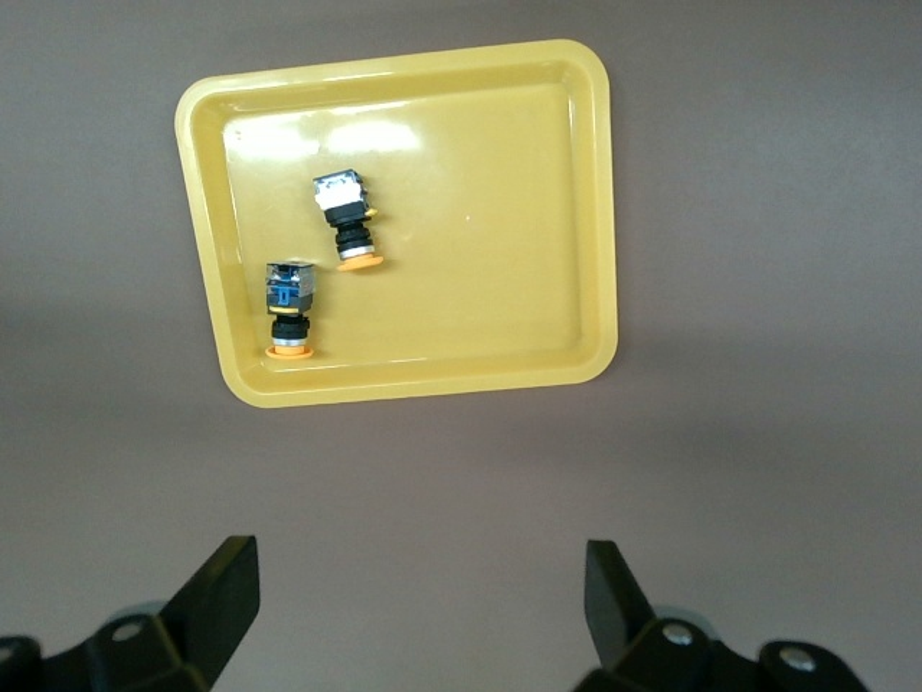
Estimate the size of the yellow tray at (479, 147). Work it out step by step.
Actual size ≈ 33.4 cm
Edges: (198, 248), (612, 206)
Apparent size = sqrt((612 - 198)^2 + (248 - 206)^2) = 416 px
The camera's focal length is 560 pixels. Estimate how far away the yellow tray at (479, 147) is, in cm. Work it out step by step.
Depth = focal length * actual size / apparent size = 560 * 33.4 / 416 = 45.0 cm
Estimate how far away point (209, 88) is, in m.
0.423
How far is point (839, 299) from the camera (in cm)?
47.0
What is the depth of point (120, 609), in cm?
56.1
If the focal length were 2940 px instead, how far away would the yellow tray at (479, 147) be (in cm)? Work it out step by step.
Depth = focal length * actual size / apparent size = 2940 * 33.4 / 416 = 236.0 cm
